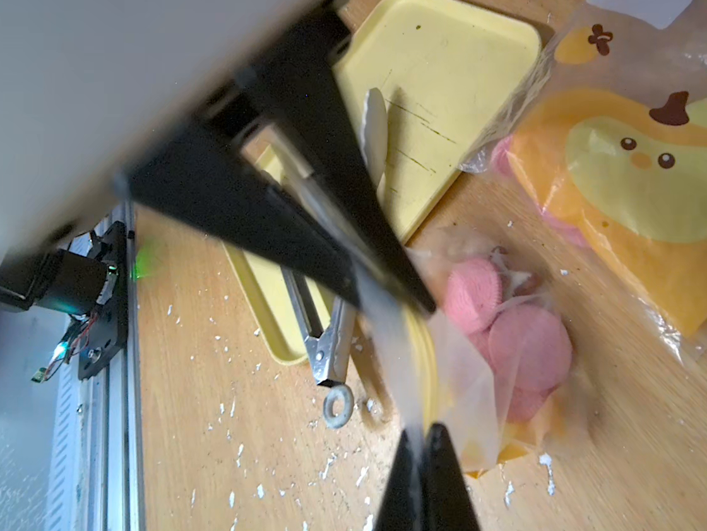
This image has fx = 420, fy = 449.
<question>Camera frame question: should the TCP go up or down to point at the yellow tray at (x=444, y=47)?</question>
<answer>Shift up, then it points at the yellow tray at (x=444, y=47).</answer>
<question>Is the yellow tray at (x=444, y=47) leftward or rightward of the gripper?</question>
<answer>Right for the yellow tray at (x=444, y=47).</answer>
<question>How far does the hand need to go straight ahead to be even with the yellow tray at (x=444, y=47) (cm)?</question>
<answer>That'd be 33.2 centimetres.</answer>
